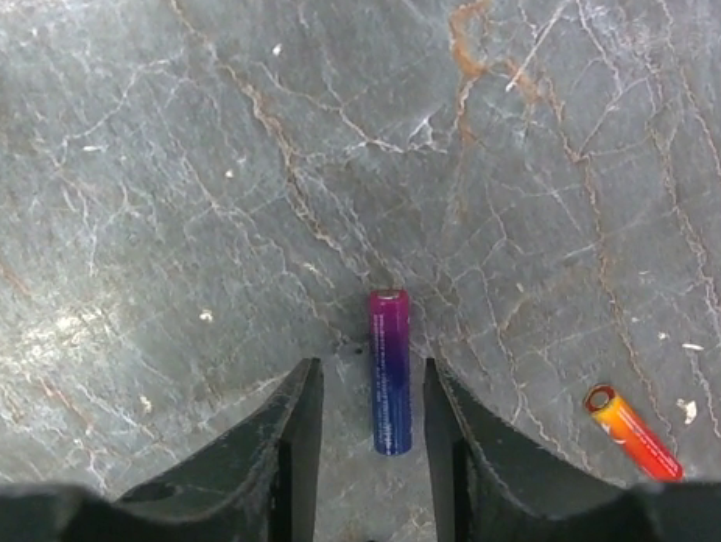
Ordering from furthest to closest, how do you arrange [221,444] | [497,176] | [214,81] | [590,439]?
[590,439]
[497,176]
[214,81]
[221,444]

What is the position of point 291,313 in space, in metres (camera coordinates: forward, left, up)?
(0.151, 0.017, -0.011)

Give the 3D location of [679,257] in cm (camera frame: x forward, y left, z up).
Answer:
(17.7, -9.5, 0.4)

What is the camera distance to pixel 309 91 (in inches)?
5.52

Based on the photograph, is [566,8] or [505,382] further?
[505,382]

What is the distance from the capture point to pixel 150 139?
5.29 inches

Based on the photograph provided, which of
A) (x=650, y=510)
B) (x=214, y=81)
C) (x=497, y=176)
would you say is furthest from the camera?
(x=497, y=176)

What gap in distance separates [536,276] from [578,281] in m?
0.014

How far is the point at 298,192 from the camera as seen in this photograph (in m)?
0.145

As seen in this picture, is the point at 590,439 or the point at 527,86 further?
the point at 590,439

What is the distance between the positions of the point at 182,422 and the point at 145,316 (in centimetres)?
2.9

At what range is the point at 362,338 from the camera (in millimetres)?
157

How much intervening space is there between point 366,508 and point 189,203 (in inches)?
3.81

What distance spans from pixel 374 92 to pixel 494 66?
0.031 metres

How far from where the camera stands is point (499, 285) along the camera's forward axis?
16.4 centimetres

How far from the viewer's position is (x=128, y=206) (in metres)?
0.136

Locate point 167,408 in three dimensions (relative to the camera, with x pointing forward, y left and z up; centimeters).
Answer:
(14.9, 4.7, -3.4)

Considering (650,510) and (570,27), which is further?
(570,27)

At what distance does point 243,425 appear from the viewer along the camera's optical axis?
0.100 meters

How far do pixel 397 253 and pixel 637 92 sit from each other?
7.8 centimetres

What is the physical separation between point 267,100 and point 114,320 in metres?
0.061

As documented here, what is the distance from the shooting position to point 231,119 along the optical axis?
13.7 centimetres

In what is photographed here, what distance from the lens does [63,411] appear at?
0.468 feet
